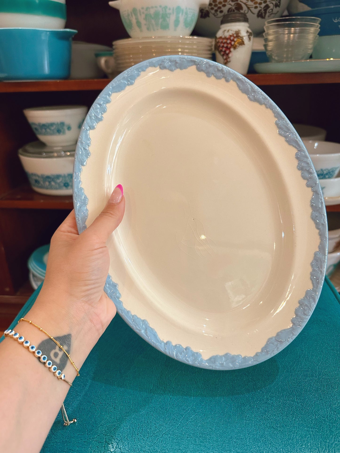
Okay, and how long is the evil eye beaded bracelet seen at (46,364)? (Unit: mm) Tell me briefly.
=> 86mm end to end.
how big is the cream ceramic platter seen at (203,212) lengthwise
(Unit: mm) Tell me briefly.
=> Best guess, 283mm.
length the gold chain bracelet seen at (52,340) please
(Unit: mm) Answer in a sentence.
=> That's around 63mm.
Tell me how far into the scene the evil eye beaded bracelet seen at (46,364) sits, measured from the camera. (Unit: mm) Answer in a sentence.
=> The camera is 335mm from the evil eye beaded bracelet seen at (46,364).
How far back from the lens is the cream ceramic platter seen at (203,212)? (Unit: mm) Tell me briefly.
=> 392mm or so.
